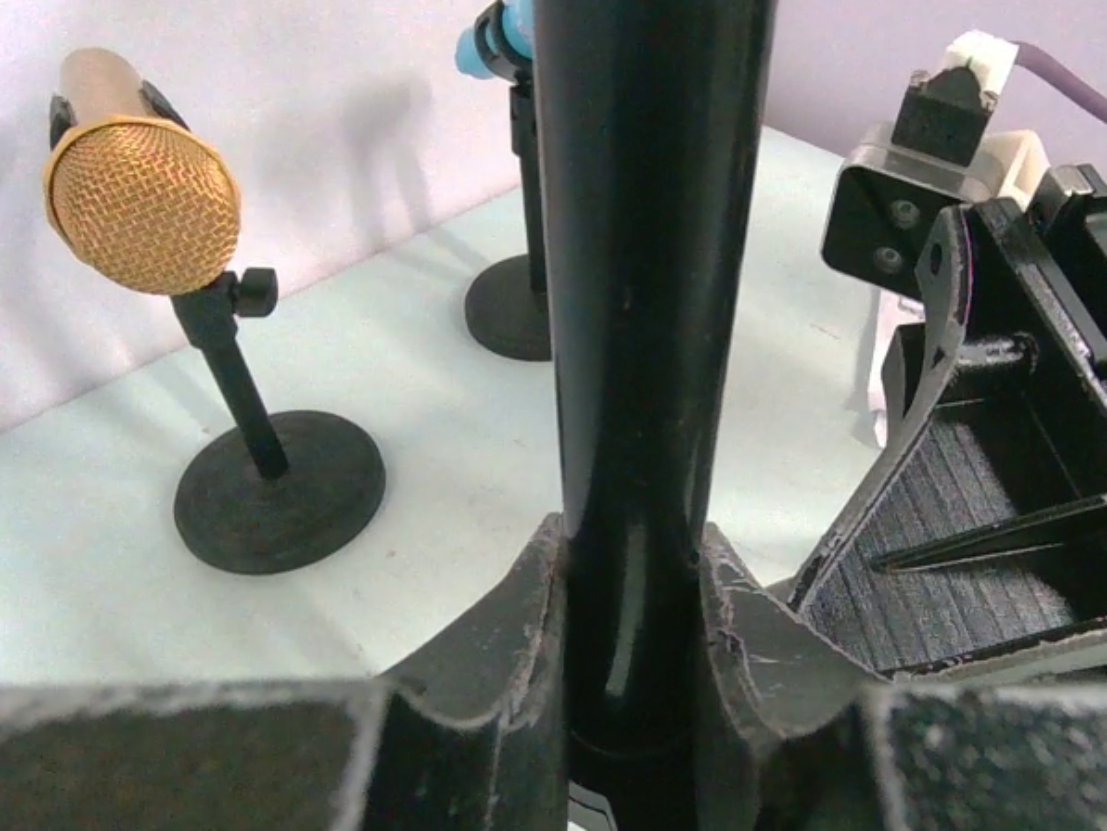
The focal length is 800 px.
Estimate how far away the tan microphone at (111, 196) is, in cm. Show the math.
True size ≈ 4.7 cm
Opposite edges: (65, 242), (183, 127)
Apparent size = sqrt((183 - 65)^2 + (242 - 127)^2) = 165 px
Distance = focal length * true size / apparent size = 800 * 4.7 / 165 = 22.8 cm
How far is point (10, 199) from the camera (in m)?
0.43
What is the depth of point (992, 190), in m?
0.20
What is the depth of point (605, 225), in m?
0.07
